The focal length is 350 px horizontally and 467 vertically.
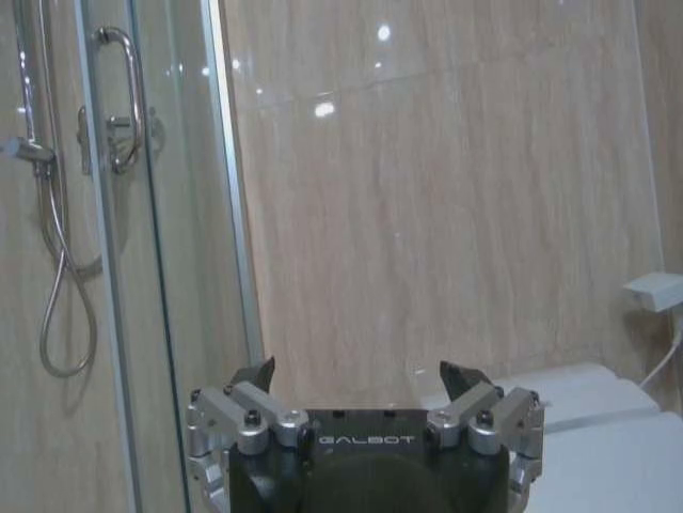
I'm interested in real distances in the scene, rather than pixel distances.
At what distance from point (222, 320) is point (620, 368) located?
98.9 cm

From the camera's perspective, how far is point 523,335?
2.912ft

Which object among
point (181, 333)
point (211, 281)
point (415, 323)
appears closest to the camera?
point (181, 333)

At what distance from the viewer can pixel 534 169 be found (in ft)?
2.99

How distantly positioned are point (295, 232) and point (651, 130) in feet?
3.19

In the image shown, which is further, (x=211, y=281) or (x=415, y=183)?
(x=415, y=183)

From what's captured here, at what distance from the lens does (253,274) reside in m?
0.92

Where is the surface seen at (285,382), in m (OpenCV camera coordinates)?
(-0.149, 0.233, 0.902)

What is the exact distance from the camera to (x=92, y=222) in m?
0.91

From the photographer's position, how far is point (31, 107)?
2.902 ft

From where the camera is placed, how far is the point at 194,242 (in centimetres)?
69.4

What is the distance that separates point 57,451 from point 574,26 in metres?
1.63

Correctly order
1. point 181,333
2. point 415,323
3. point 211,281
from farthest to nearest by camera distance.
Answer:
point 415,323, point 211,281, point 181,333

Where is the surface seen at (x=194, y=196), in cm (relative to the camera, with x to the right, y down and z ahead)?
(-31.5, -10.6, 73.7)

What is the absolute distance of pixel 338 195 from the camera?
36.27 inches

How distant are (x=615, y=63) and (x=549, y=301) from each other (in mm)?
522

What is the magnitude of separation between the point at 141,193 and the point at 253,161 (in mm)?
434

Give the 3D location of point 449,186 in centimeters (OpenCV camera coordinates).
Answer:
(28.4, -15.1, 91.6)

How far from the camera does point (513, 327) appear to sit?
89.0 centimetres

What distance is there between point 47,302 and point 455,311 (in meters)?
1.09

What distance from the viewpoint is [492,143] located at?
919 mm

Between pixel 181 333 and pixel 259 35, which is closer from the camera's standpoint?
pixel 181 333

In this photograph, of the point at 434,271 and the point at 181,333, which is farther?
the point at 434,271
